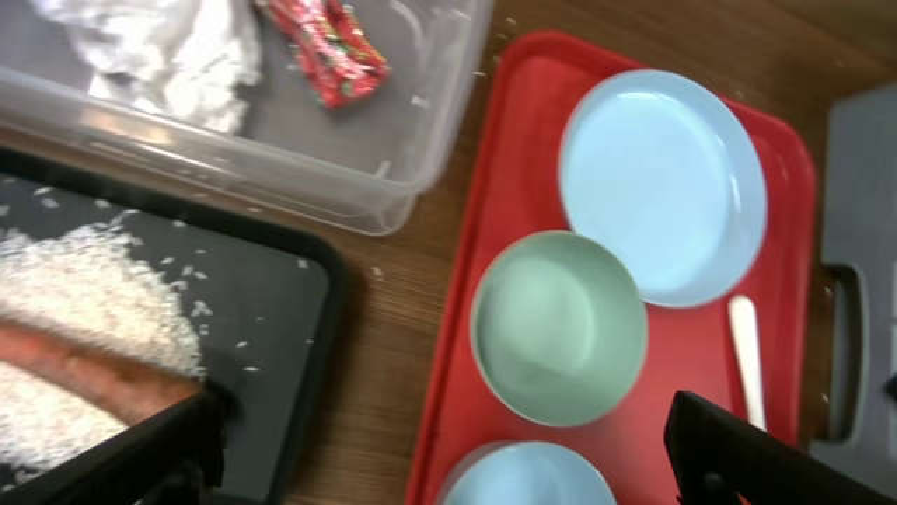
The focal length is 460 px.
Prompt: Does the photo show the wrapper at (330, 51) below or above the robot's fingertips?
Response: above

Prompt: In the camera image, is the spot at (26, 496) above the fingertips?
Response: no

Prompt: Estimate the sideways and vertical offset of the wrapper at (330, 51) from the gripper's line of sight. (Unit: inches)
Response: left: 3.1 inches and up: 2.4 inches

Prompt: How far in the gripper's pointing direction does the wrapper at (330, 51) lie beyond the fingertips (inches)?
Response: 10.1 inches

